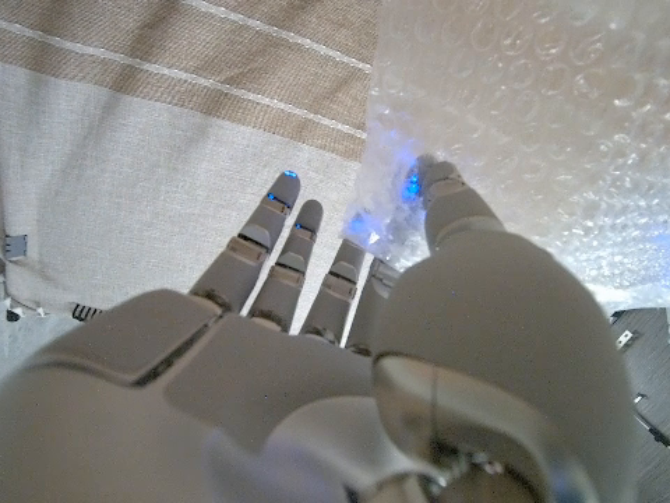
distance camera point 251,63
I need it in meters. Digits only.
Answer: 0.588
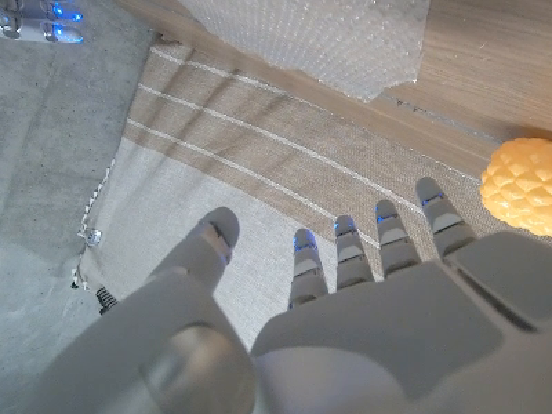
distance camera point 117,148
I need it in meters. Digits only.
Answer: 1.136
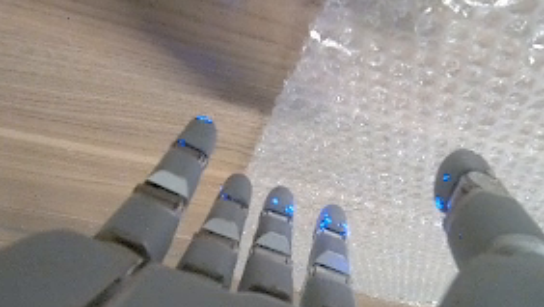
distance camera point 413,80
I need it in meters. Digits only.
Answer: 0.194
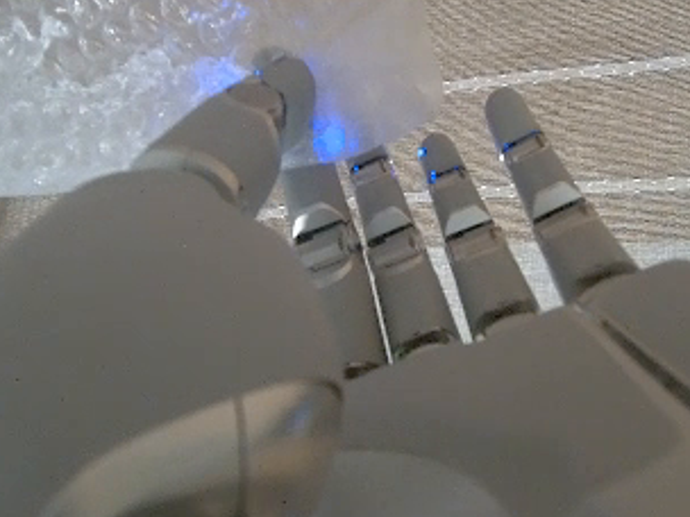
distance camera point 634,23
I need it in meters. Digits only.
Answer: 0.468
